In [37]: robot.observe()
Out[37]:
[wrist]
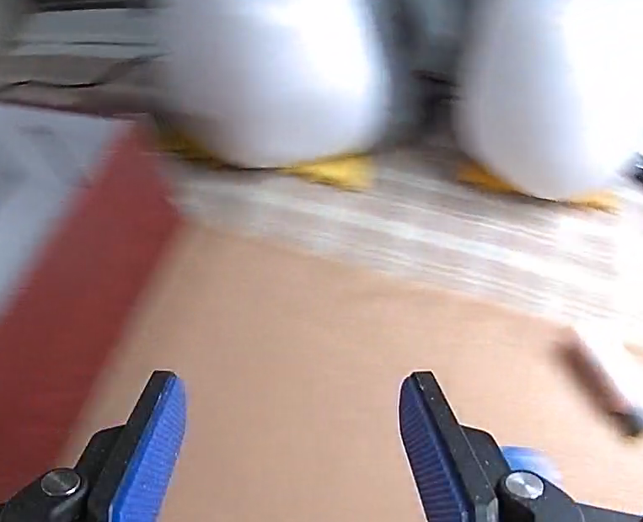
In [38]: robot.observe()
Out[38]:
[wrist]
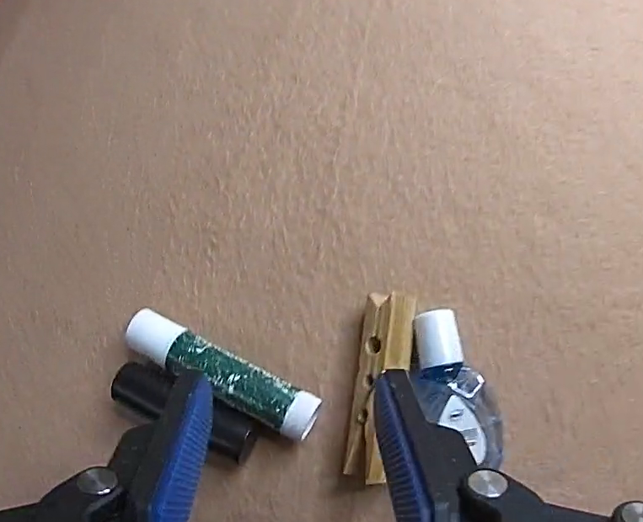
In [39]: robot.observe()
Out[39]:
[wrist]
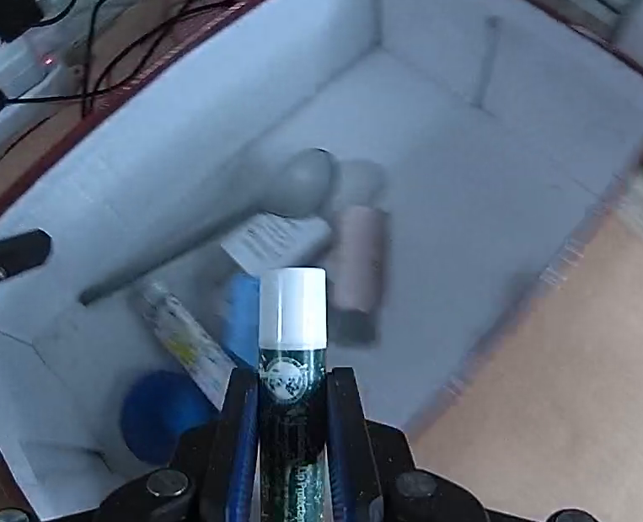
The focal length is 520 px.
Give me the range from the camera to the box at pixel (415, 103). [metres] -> 0.309
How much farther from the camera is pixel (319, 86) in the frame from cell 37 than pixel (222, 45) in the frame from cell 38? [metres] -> 0.075
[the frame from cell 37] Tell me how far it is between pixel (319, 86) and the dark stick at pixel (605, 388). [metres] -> 0.231
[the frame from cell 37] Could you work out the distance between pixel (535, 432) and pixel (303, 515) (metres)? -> 0.126
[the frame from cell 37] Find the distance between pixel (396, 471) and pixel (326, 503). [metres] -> 0.039
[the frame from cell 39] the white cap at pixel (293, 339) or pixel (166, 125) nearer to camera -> white cap at pixel (293, 339)
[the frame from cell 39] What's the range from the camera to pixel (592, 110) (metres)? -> 0.227
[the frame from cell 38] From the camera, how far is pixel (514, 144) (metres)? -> 0.174
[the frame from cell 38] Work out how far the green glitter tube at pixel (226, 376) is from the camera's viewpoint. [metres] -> 0.160
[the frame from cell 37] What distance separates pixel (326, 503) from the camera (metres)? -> 0.242
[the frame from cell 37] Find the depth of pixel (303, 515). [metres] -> 0.239
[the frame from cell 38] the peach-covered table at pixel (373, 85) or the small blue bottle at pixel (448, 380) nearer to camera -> small blue bottle
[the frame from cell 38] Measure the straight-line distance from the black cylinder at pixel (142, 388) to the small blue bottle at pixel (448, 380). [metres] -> 0.099
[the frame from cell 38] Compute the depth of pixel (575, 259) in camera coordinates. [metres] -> 0.163
